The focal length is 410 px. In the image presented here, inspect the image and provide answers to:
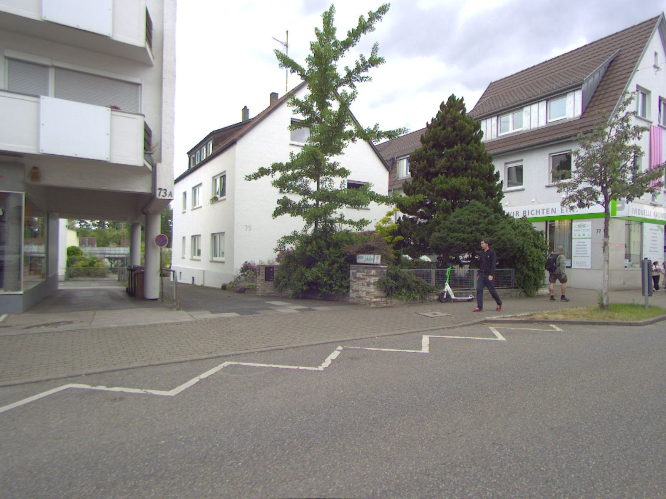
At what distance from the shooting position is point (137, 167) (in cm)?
1046

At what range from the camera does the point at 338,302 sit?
441 inches

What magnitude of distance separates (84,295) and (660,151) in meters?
27.2

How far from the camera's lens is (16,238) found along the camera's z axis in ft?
29.4

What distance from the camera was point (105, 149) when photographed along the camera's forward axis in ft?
29.7

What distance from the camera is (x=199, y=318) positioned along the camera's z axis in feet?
28.0

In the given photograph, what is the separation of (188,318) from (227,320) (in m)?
0.83

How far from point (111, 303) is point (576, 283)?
61.4ft

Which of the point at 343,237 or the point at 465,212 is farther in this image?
the point at 465,212

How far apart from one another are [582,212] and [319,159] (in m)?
13.6

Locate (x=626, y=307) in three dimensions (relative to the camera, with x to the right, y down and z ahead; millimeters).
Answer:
(7721, 1486, 11052)

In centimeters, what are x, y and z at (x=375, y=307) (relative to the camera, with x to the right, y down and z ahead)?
(108, 144, 1056)

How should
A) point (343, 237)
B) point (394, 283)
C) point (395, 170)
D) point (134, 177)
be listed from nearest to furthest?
point (134, 177), point (394, 283), point (343, 237), point (395, 170)

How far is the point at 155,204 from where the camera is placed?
38.9 ft

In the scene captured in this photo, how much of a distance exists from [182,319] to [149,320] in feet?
2.07

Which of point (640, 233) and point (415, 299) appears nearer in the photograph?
point (415, 299)

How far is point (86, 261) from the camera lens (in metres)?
40.2

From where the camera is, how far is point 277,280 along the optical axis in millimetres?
13986

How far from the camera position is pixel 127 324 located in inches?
304

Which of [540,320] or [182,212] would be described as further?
[182,212]

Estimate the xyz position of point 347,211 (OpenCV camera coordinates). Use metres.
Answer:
(0.79, -2.08, 22.98)

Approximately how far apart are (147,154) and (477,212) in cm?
1071

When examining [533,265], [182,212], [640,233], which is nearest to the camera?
[533,265]
